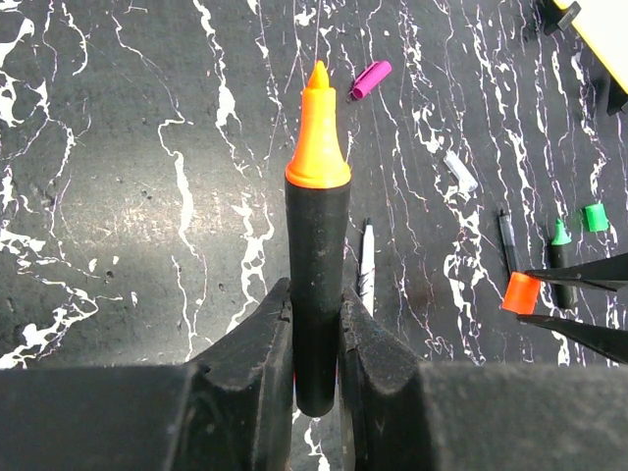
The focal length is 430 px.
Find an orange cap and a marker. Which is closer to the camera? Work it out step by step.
Orange cap: at (525, 287), depth: about 33.4 cm
Marker: at (317, 172), depth: about 9.9 cm
Depths: 9.9 < 33.4
Closer: marker
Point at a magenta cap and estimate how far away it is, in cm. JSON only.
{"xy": [378, 69], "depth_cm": 33.8}
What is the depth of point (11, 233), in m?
0.211
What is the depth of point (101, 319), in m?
0.229
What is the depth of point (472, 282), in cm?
39.1
